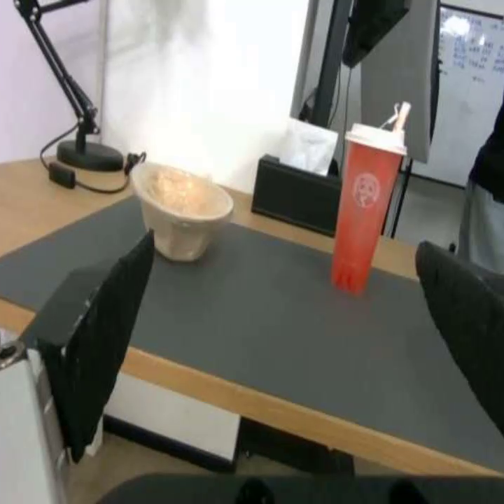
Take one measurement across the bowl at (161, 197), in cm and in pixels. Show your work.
True size ≈ 13.6 cm
Edges: (130, 174), (212, 237)
Apparent size = √((212 - 130)² + (237 - 174)²) = 103 px
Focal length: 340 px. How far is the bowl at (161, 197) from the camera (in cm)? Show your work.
Distance from the camera = focal length × true size / apparent size = 340 × 13.6 / 103 = 44.9 cm
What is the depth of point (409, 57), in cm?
175.0
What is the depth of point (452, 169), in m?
2.706
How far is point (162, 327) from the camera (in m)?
0.349
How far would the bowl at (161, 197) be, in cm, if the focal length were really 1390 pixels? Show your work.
Distance from the camera = focal length × true size / apparent size = 1390 × 13.6 / 103 = 183.5 cm
